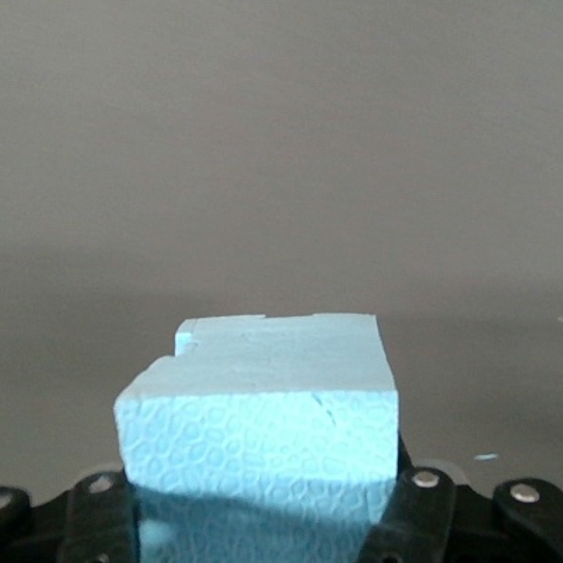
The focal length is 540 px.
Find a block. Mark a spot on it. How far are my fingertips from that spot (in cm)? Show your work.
Where the fingertips would meet: at (279, 456), depth ~ 16.4 cm
Block: at (258, 433), depth ~ 11.6 cm
Ahead = object depth - fingertip depth = 11.6 - 16.4 = -4.8 cm
Right of the fingertips ~ -0.2 cm
Down from the fingertips ~ -2.3 cm
Straight-line distance = sqrt(ahead**2 + right**2 + down**2) = sqrt((-4.8)**2 + (-0.2)**2 + (-2.3)**2) = 5.3 cm
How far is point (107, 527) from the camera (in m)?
0.096
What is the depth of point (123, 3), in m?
0.329
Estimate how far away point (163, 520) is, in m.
0.120
